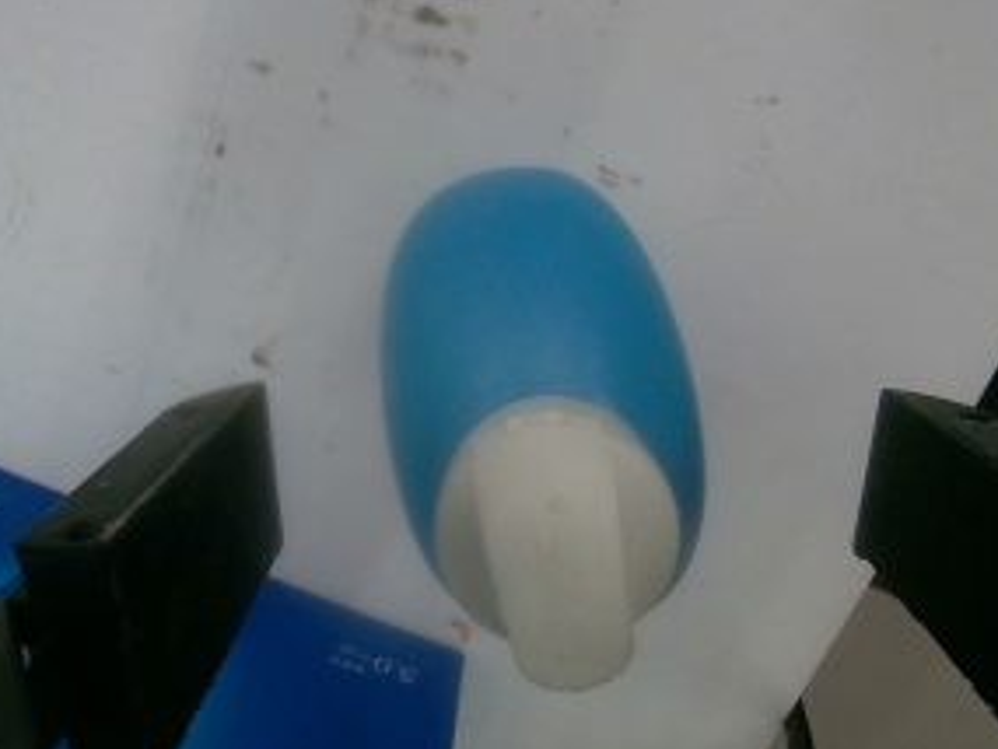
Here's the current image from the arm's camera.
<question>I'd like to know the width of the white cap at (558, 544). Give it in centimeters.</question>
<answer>3.2 cm</answer>
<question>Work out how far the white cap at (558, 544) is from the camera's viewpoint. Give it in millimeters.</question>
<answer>92 mm</answer>
